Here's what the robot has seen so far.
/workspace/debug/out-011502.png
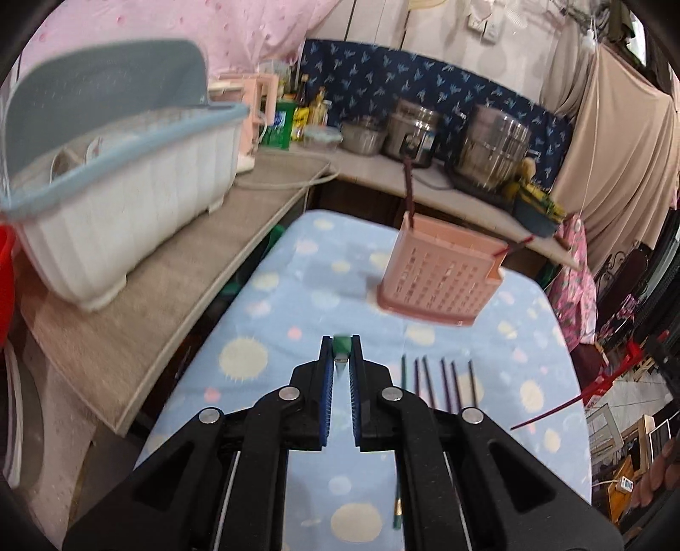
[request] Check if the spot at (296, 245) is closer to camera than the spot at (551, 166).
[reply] yes
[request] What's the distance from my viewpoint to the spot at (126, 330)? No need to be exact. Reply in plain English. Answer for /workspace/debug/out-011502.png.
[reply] Along the camera's viewing axis, the spot at (126, 330) is 9 in out.
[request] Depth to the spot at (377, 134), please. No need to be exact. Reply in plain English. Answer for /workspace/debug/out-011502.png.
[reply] The z-distance from the camera to the spot at (377, 134) is 36 in.
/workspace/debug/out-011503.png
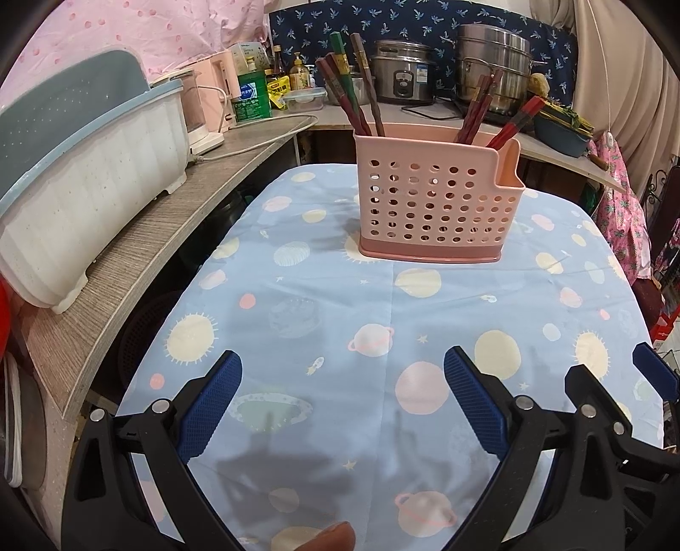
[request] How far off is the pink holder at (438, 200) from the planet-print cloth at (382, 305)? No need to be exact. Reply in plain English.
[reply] Taking depth into account, the planet-print cloth at (382, 305) and the pink holder at (438, 200) are 5 in apart.
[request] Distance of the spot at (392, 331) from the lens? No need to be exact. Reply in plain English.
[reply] Along the camera's viewing axis, the spot at (392, 331) is 9 in out.
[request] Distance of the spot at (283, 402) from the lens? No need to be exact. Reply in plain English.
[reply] The spot at (283, 402) sits 8 in from the camera.
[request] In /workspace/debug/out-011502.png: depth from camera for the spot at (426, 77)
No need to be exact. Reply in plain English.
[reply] In camera coordinates, the spot at (426, 77) has a depth of 36 in.
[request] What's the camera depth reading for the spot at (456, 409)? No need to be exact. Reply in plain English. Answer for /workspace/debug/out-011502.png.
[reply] In camera coordinates, the spot at (456, 409) has a depth of 12 in.
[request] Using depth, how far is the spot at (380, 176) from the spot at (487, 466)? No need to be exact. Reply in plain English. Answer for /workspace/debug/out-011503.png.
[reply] A string stretched from the spot at (380, 176) to the spot at (487, 466) would measure 11 in.
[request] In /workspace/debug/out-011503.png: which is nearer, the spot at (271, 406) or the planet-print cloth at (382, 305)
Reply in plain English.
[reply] From the camera's viewpoint, the closer of the spot at (271, 406) and the planet-print cloth at (382, 305) is the spot at (271, 406).
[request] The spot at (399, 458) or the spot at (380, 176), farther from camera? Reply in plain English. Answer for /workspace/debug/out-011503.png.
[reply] When the spot at (399, 458) and the spot at (380, 176) are compared by camera distance, the farther is the spot at (380, 176).
